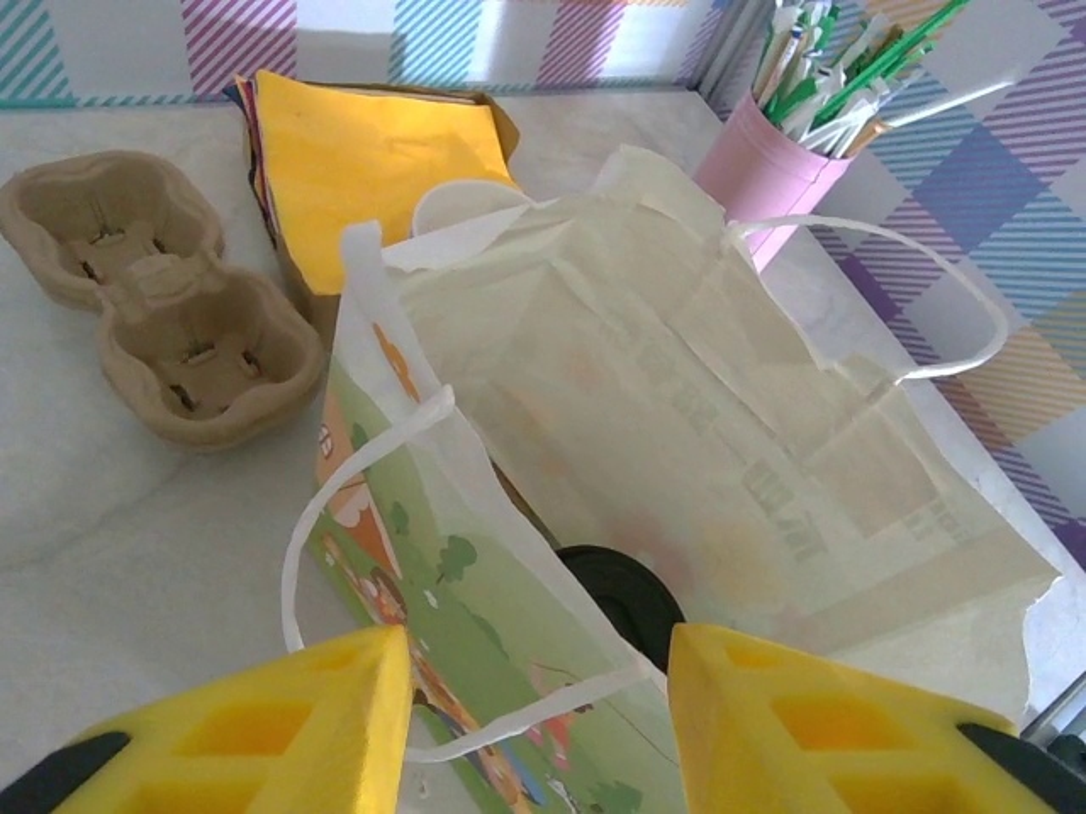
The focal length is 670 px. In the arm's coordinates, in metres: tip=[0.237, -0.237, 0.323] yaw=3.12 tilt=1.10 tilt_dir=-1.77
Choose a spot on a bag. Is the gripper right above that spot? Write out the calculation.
Bag: pixel (635, 382)
Going straight down, the gripper lands: below the image
Gap right in the image ≈ 0.092 m
Gap up in the image ≈ 0.162 m
Image right, in the arm's axes = (cos(yaw), sin(yaw)) = (cos(3.12), sin(3.12)) = (-1.000, 0.022)
Image up, in the arm's axes = (-sin(yaw), cos(yaw)) = (-0.022, -1.000)
Move = gap right × image right + gap up × image up = 0.092 × (-1.000, 0.022) + 0.162 × (-0.022, -1.000) = (-0.096, -0.160) m
Target = tip + move = (0.237, -0.237) + (-0.096, -0.160) = (0.141, -0.397) m
Length of the move = √((-0.096)² + (-0.160)²) = 0.187 m
Lined up (within 0.02 m)? 0.187 ≥ 0.02, so no
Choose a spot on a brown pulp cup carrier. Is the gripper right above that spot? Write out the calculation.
Brown pulp cup carrier: pixel (209, 355)
Going straight down, the gripper lands: below the image
Gap right in the image ≈ -0.118 m
Gap up in the image ≈ 0.243 m
Image right, in the arm's axes = (cos(yaw), sin(yaw)) = (cos(3.12), sin(3.12)) = (-1.000, 0.022)
Image up, in the arm's axes = (-sin(yaw), cos(yaw)) = (-0.022, -1.000)
Move = gap right × image right + gap up × image up = -0.118 × (-1.000, 0.022) + 0.243 × (-0.022, -1.000) = (0.113, -0.246) m
Target = tip + move = (0.237, -0.237) + (0.113, -0.246) = (0.350, -0.483) m
Length of the move = √(0.113² + (-0.246)²) = 0.271 m
Lined up (within 0.02 m)? 0.271 ≥ 0.02, so no
